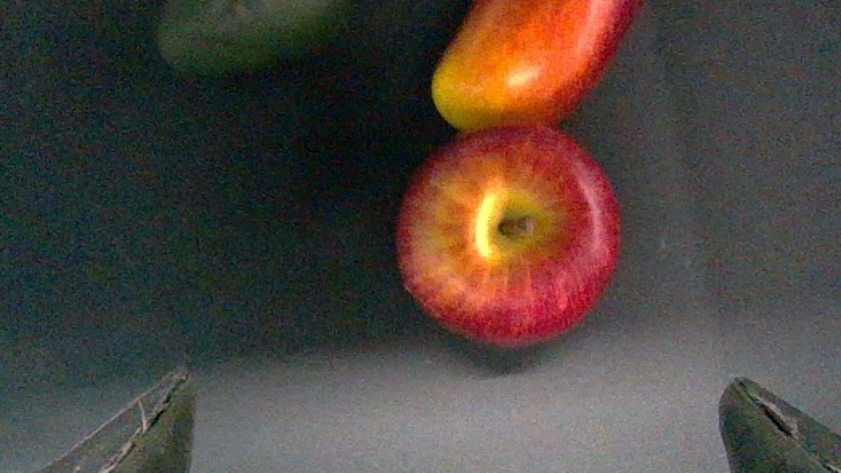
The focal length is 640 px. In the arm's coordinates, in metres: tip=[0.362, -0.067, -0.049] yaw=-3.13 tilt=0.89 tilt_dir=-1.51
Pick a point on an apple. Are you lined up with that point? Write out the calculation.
Apple: at (509, 234)
Where the gripper would land if it went straight down: (443, 459)
Offset right in the image ≈ 0.022 m
Offset up in the image ≈ 0.066 m
Image right, in the arm's axes = (cos(yaw), sin(yaw)) = (cos(-3.13), sin(-3.13)) = (-1.000, -0.012)
Image up, in the arm's axes = (-sin(yaw), cos(yaw)) = (0.012, -1.000)
Move = offset right * image right + offset up * image up = 0.022 * (-1.000, -0.012) + 0.066 * (0.012, -1.000) = (-0.021, -0.066) m
Target = tip + move = (0.362, -0.067) + (-0.021, -0.066) = (0.341, -0.133) m
Distance to move = sqrt((-0.021)^2 + (-0.066)^2) = 0.069 m
Lined up (within 0.02 m)? 0.069 >= 0.02, so no
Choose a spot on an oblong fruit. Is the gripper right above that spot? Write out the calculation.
Oblong fruit: at (549, 13)
Where the gripper would land if it went straight down: (443, 459)
Offset right in the image ≈ 0.041 m
Offset up in the image ≈ 0.156 m
Image right, in the arm's axes = (cos(yaw), sin(yaw)) = (cos(-3.13), sin(-3.13)) = (-1.000, -0.012)
Image up, in the arm's axes = (-sin(yaw), cos(yaw)) = (0.012, -1.000)
Move = offset right * image right + offset up * image up = 0.041 * (-1.000, -0.012) + 0.156 * (0.012, -1.000) = (-0.039, -0.156) m
Target = tip + move = (0.362, -0.067) + (-0.039, -0.156) = (0.323, -0.223) m
Distance to move = sqrt((-0.039)^2 + (-0.156)^2) = 0.161 m
Lined up (within 0.02 m)? 0.161 >= 0.02, so no
